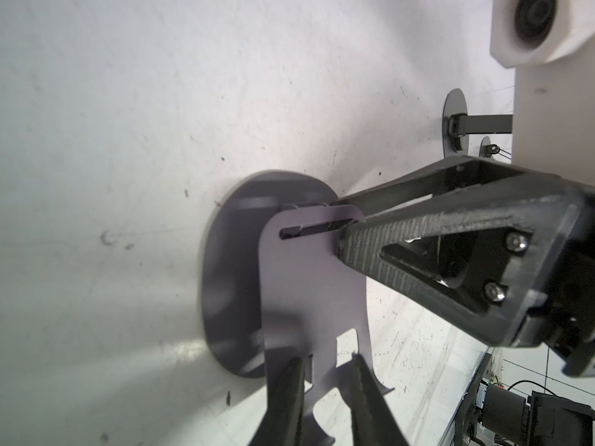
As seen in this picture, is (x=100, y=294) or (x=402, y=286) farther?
(x=402, y=286)

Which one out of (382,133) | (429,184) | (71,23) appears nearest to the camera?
(71,23)

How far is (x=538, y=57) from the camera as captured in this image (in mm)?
90

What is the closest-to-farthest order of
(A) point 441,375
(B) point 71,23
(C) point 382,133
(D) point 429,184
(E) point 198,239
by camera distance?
(B) point 71,23 < (E) point 198,239 < (D) point 429,184 < (C) point 382,133 < (A) point 441,375

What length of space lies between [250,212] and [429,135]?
0.600ft

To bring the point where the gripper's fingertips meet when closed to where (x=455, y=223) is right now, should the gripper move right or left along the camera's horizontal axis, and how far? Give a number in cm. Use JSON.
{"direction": "right", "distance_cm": 4.9}

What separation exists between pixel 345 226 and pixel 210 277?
0.054 m

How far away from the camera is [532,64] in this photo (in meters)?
0.093

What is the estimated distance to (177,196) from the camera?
0.256ft

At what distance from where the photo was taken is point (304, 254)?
3.69 inches

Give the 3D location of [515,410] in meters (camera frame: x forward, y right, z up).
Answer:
(0.345, 0.324, -0.262)

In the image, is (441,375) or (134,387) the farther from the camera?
(441,375)

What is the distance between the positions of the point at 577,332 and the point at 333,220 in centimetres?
9.9

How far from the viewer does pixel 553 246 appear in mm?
77

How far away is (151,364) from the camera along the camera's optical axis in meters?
0.078

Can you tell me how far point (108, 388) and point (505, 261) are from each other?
0.436 feet

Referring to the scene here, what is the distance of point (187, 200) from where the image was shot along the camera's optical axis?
8.0cm

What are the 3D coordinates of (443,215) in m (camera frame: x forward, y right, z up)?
(0.086, 0.053, 0.003)

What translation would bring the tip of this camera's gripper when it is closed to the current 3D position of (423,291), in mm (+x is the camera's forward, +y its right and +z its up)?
(2, 43, 25)

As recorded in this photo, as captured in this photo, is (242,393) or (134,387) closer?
(134,387)

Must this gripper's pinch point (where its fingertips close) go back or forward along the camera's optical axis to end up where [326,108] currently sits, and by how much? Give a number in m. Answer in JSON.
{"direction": "forward", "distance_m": 0.022}

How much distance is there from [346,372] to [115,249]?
0.095 meters

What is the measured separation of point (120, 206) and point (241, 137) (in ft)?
0.136

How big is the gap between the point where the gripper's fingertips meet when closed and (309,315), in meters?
0.018

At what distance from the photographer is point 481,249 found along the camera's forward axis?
0.096 meters

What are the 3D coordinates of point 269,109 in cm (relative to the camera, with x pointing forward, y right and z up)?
(9.6, -1.0, 4.0)

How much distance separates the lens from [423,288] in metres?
0.097
